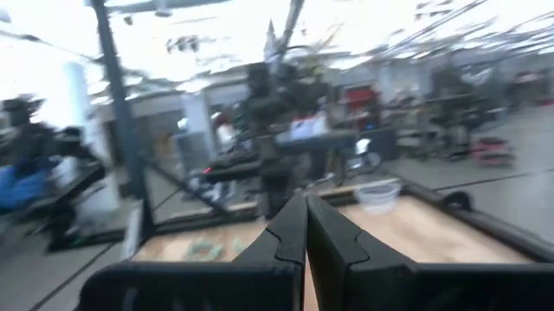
Of the point at (351, 113) and the point at (325, 141), the one with the larger depth is the point at (351, 113).
Looking at the point at (434, 179) and the point at (512, 125), what sits nearer the lens is the point at (434, 179).
The distance between the lens and the point at (277, 225) is 8 cm.
The z-distance from the camera to the point at (228, 175) is 135 cm.
The camera is separated from the point at (161, 105) by 410 cm.
